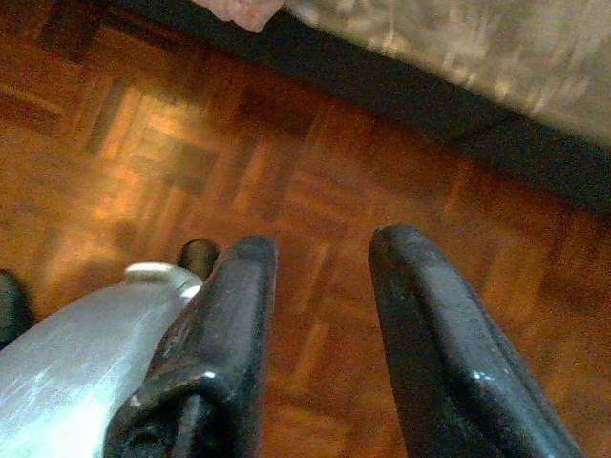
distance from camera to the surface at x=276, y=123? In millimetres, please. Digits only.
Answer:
673
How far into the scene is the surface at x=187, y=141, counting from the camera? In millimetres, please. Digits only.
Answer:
646
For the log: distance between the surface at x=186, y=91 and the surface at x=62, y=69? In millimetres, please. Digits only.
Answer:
196
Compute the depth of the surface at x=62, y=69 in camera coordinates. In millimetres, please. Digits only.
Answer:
616
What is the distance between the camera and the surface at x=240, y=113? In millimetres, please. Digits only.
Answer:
661
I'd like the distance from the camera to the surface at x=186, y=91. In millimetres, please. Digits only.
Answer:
644
